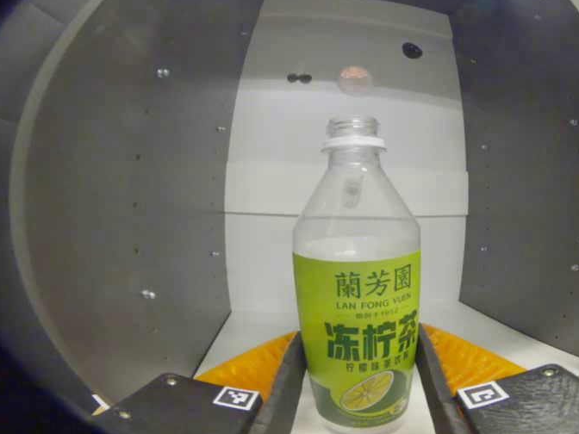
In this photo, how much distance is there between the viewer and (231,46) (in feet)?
0.90

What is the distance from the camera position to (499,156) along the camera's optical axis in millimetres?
267

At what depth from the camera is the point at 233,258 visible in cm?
36.4

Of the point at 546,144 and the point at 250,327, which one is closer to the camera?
the point at 546,144

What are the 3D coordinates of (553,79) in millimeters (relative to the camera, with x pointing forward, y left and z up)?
(145, -259, 154)

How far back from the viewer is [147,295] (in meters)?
0.16

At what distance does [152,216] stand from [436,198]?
349 millimetres

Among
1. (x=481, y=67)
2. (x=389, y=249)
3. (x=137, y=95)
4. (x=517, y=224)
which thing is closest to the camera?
(x=389, y=249)

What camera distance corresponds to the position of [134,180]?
14.9 cm

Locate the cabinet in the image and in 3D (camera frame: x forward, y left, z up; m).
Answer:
[146,156], at (0.159, 0.095, 0.040)

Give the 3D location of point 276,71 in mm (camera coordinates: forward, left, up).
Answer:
(350, 30, 236)

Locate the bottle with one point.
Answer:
[357,276]

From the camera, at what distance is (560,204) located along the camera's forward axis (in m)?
0.17

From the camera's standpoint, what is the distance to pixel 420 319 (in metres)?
0.33

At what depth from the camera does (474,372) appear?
0.07m

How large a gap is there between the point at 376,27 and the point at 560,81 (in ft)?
1.07

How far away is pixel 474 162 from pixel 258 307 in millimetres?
391

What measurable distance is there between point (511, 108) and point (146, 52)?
14.79 inches

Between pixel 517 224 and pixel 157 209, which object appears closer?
pixel 157 209
